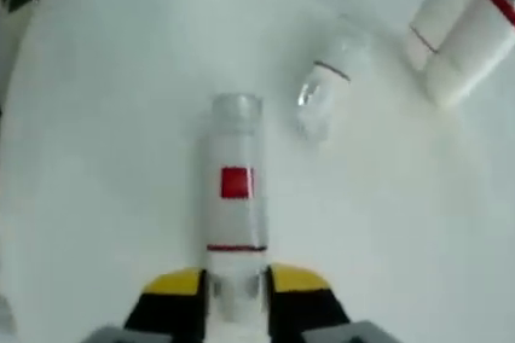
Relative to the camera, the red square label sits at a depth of 12.1 cm.
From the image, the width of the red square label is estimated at 1.4 cm.
